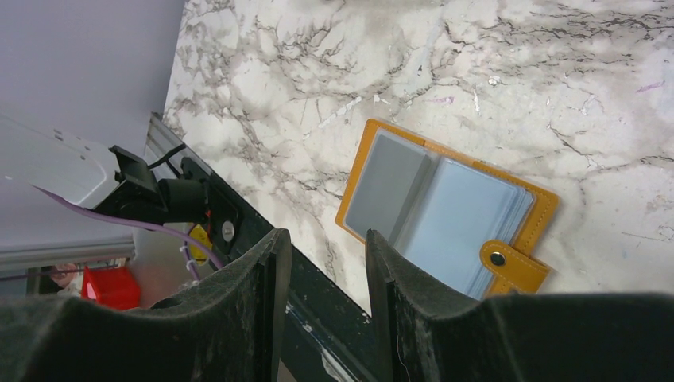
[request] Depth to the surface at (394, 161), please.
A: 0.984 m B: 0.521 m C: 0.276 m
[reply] C
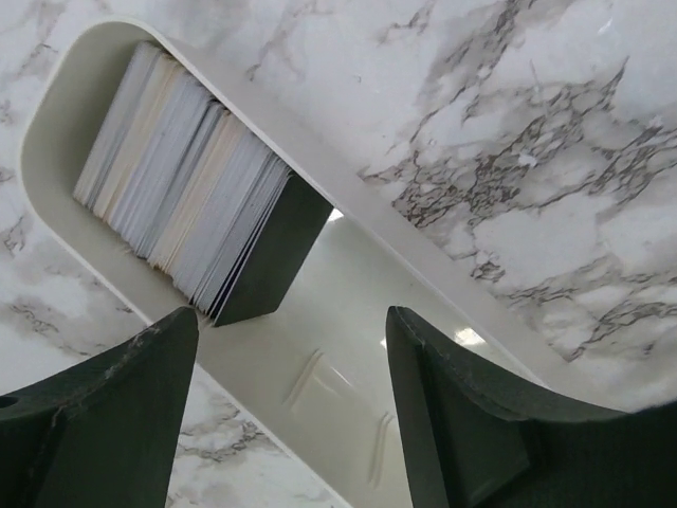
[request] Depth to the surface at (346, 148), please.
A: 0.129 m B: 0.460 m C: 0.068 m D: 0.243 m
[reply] D
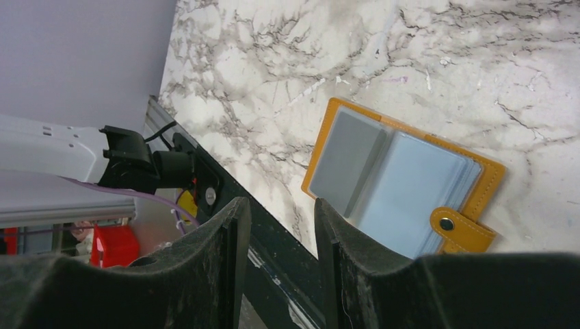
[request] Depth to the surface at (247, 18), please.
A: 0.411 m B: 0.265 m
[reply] A
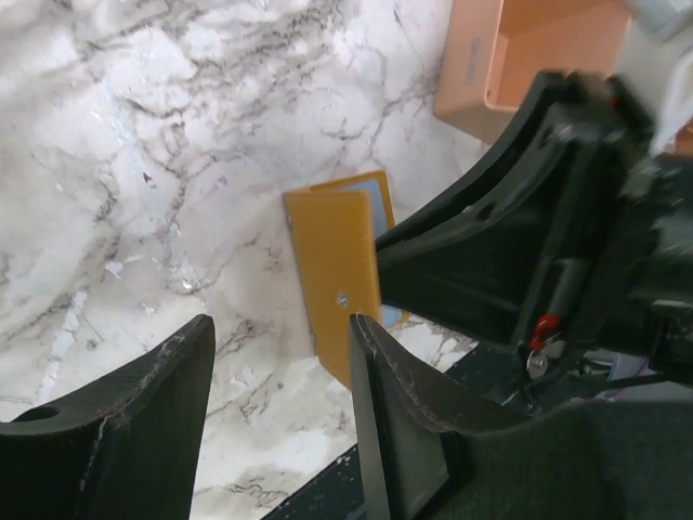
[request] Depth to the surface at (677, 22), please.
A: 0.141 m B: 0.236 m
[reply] A
